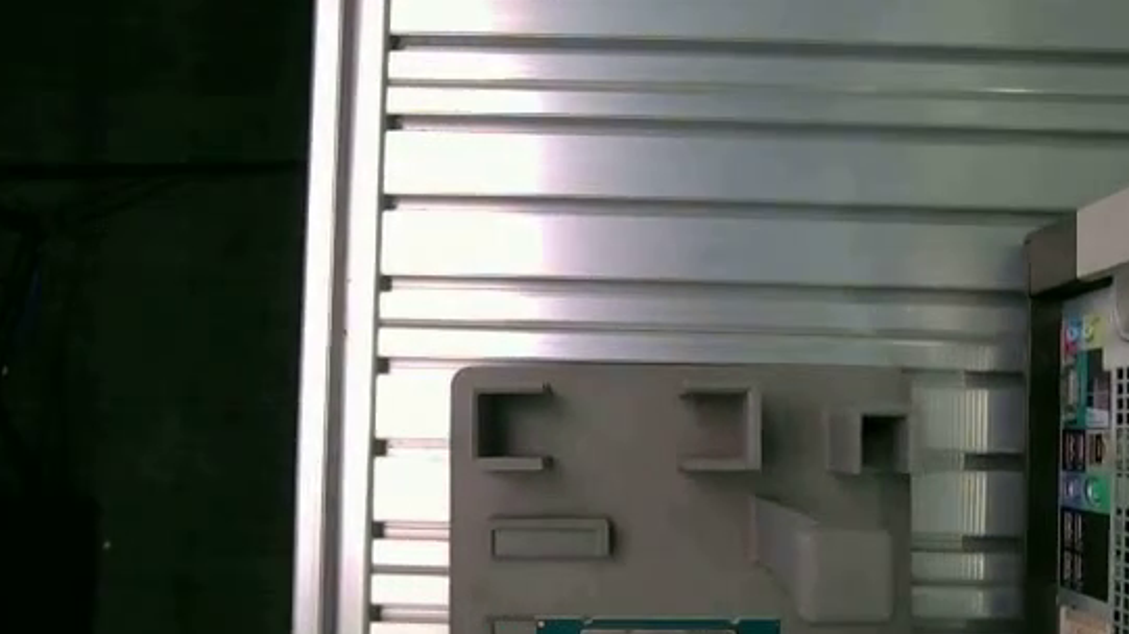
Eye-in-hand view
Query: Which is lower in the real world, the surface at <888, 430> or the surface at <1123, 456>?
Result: surface at <888, 430>
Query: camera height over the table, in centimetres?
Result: 39.7
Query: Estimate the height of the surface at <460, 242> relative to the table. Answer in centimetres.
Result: 0.0
